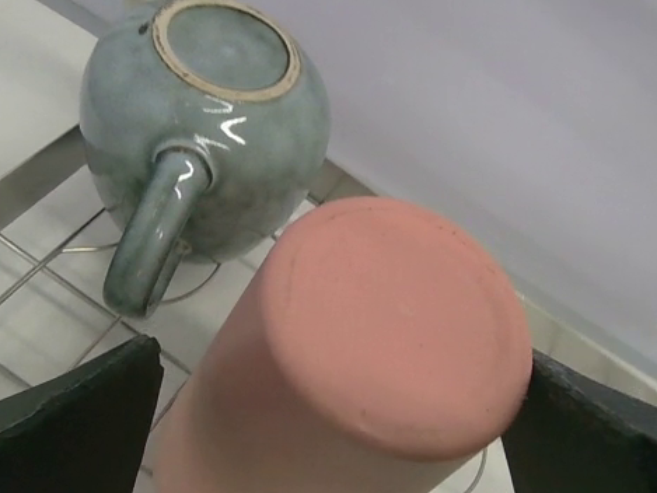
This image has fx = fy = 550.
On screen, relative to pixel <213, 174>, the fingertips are lower.
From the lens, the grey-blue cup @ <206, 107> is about 17cm away.
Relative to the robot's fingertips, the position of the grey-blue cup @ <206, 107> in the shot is higher.
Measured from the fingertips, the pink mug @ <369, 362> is 5cm away.
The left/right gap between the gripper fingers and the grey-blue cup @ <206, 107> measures 4cm left.
